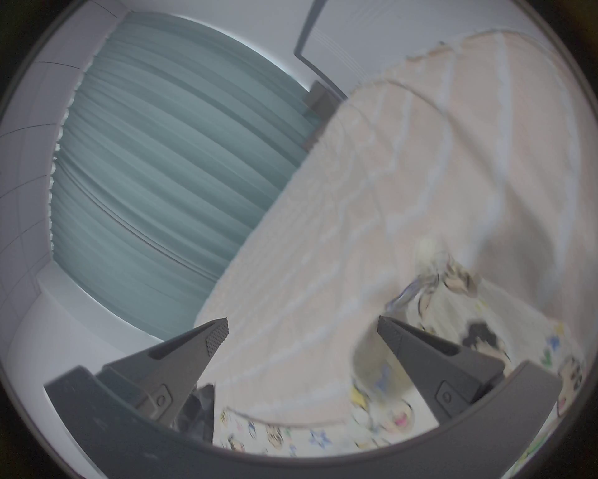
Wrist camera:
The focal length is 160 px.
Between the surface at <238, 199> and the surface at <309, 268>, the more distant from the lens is the surface at <238, 199>.
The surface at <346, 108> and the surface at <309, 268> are 399 mm apart.
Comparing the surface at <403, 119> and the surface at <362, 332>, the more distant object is the surface at <403, 119>.
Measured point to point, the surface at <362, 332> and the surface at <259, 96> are 1412 mm apart.
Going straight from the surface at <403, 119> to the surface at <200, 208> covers 1344 mm.
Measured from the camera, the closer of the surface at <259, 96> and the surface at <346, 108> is the surface at <346, 108>.
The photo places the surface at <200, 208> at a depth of 1141 mm.
